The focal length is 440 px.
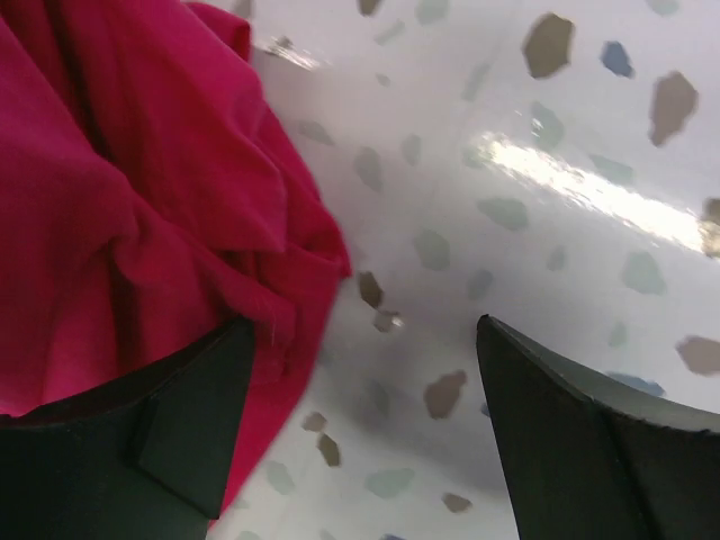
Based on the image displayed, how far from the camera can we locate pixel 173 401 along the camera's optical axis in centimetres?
8.9

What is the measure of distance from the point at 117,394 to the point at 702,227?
0.160 metres

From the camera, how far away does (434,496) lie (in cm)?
16.4

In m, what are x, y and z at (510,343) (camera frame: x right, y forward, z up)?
(0.037, 0.117, -0.018)

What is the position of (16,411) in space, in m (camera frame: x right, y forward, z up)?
(-0.104, 0.129, -0.040)

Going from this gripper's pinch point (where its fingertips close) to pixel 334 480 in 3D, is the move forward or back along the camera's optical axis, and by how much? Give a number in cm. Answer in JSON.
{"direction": "forward", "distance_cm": 2.4}

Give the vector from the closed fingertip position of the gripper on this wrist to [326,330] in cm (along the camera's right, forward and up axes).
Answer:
(-1.4, 1.8, -0.2)

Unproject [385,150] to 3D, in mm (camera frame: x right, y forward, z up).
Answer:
(6, 153, 44)

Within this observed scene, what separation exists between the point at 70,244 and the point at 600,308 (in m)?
0.161

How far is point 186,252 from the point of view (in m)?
0.138

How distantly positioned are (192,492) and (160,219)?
0.263 ft

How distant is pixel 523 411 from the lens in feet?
0.350

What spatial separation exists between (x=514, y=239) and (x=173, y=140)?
11.2 centimetres

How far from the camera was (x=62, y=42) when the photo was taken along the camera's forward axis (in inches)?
5.15

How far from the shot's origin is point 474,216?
0.148 metres

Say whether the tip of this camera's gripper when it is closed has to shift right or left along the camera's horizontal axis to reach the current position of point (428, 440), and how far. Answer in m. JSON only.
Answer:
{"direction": "right", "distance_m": 0.023}

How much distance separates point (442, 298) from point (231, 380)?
0.074 meters

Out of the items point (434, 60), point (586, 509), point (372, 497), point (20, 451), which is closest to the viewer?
point (20, 451)

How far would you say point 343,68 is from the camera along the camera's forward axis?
6.04 inches

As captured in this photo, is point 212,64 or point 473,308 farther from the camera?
point 473,308

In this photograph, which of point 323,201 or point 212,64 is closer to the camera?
point 212,64

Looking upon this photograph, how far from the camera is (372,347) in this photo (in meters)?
0.163

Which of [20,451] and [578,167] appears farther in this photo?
[578,167]

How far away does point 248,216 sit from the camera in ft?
0.447

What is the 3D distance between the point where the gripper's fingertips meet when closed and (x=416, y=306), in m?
0.021

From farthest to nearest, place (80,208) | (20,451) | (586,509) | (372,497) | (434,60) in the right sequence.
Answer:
1. (372,497)
2. (434,60)
3. (80,208)
4. (586,509)
5. (20,451)

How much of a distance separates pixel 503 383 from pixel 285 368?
8.1 cm
